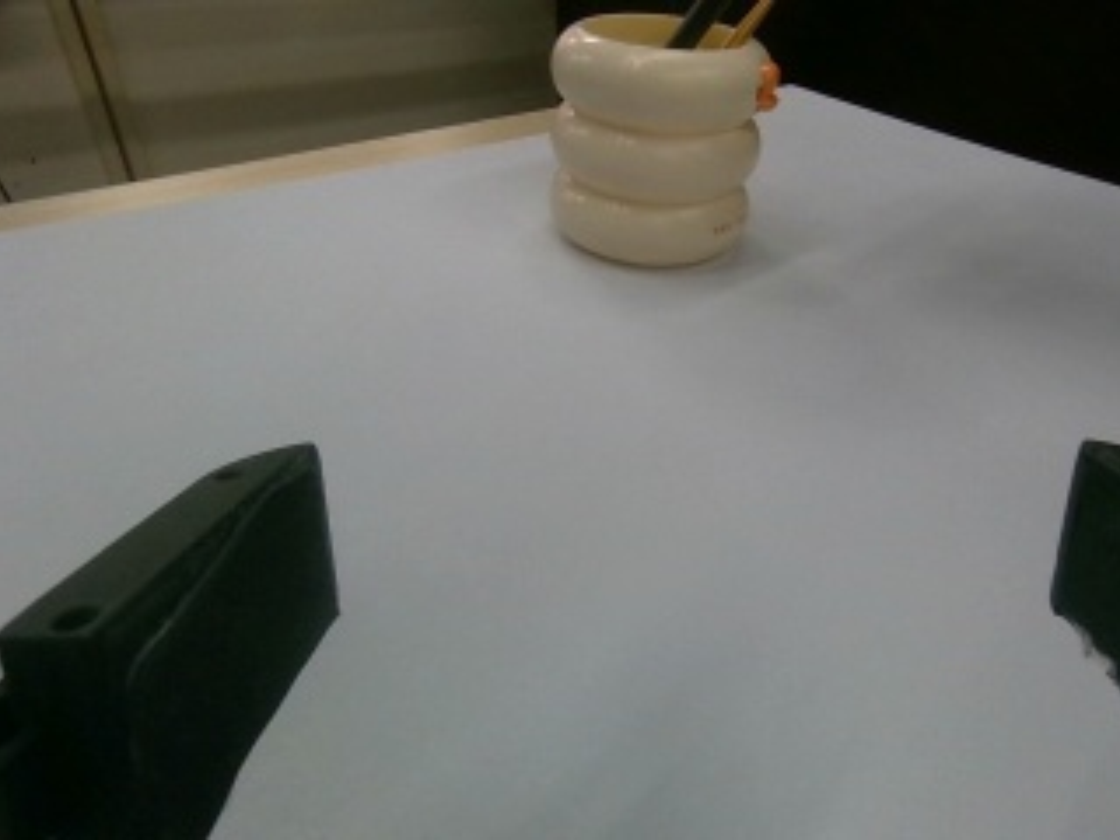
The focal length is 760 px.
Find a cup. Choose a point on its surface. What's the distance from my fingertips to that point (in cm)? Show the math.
Where the fingertips would meet: at (680, 471), depth ≈ 11.4 cm
Cup: at (656, 134), depth ≈ 33.4 cm
Forward = object depth - fingertip depth = 33.4 - 11.4 = 22.0 cm
Right of the fingertips ≈ 0.8 cm
Down from the fingertips ≈ -13.3 cm
Straight-line distance = √(forward² + right² + down²) = √(22.0² + 0.8² + (-13.3)²) = 25.7 cm
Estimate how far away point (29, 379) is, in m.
0.27
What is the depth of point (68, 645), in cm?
5.7
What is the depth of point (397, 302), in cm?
33.1
